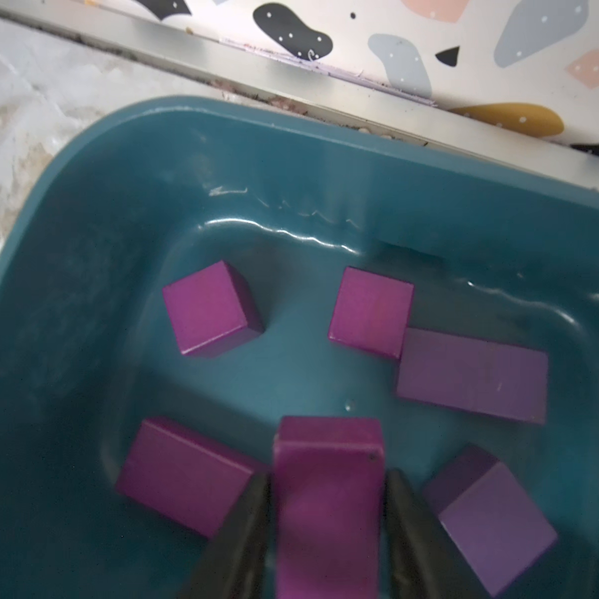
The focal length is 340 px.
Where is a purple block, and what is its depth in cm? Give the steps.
Location: (329, 452)
Edge pixels: (277, 507), (382, 507)
Size in the image = 382 − 277 = 105 px
Physical size ≈ 2.6 cm
Depth = focal length × physical size ÷ size in the image = 340 × 2.6 ÷ 105 = 8.4 cm
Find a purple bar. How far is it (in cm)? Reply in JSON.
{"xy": [499, 529], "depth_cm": 11.8}
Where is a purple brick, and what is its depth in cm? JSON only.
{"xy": [182, 475], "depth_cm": 13.7}
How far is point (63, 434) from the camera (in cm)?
13.6
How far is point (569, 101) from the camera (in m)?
0.175
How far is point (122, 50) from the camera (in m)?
0.230
